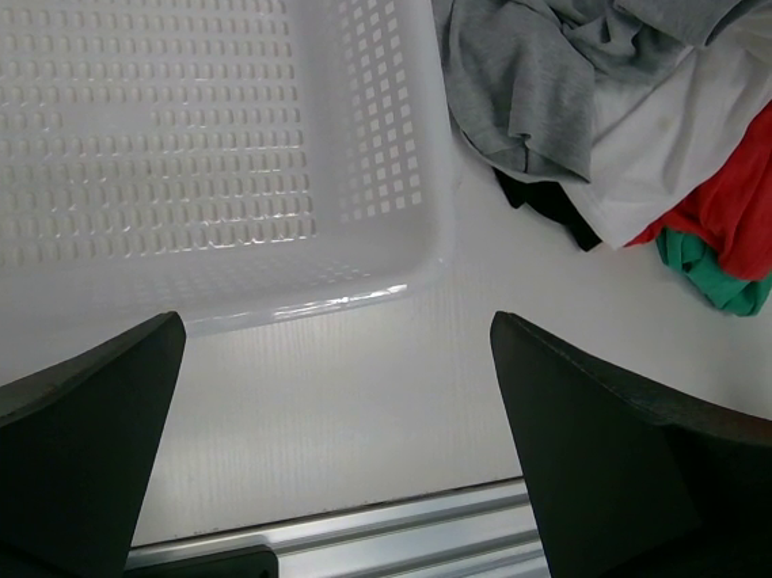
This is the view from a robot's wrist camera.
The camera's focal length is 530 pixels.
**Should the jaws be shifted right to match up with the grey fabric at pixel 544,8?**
yes

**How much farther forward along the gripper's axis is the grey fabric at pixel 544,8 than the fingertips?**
0.335 m

